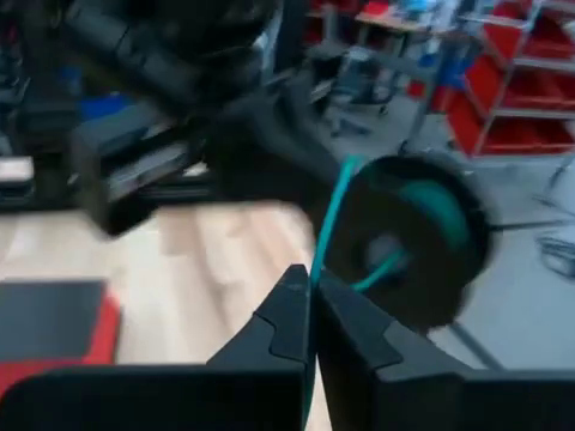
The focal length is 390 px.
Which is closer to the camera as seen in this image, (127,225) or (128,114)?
(128,114)

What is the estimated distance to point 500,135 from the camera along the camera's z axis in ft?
9.485

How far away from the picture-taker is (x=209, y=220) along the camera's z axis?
1.894 ft

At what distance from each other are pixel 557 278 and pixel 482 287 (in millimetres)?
516

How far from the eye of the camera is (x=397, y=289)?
0.148m

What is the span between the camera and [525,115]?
2.808 m

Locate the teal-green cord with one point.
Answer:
[336,210]

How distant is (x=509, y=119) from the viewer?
2901mm

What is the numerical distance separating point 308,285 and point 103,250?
0.453 meters

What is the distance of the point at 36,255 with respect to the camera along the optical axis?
1.481ft

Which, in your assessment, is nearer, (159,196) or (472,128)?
(159,196)

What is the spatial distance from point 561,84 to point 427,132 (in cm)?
99.3

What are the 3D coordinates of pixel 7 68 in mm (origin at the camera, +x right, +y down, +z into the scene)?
(-1631, -855, 2188)

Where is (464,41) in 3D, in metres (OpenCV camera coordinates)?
(1.289, -1.274, 2.860)

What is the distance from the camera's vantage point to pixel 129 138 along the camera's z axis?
146 mm

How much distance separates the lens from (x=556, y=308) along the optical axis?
182.2cm

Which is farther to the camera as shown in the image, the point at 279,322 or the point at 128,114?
the point at 128,114

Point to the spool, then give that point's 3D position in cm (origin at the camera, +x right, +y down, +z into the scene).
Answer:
(435, 244), at (5.0, 1.0, 13.2)

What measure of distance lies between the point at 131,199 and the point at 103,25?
0.112m
